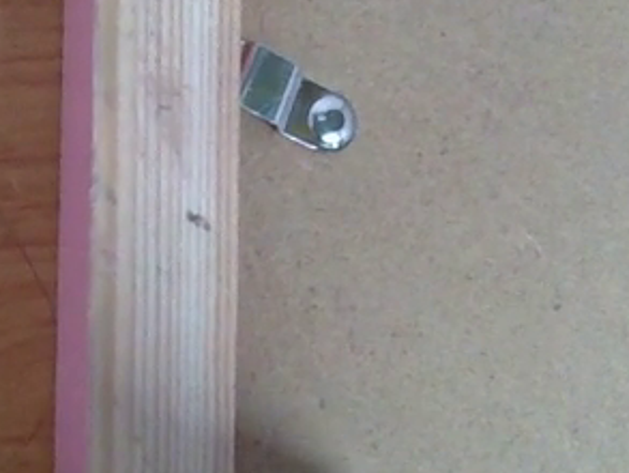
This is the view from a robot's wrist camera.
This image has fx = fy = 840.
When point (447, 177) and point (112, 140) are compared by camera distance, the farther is point (447, 177).
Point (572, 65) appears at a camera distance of 125 mm.
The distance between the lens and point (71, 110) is 88 mm.
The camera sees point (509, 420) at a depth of 114 mm.
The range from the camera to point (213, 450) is 85 mm.
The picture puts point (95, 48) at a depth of 81 mm.
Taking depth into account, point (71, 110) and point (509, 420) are 68 mm apart.
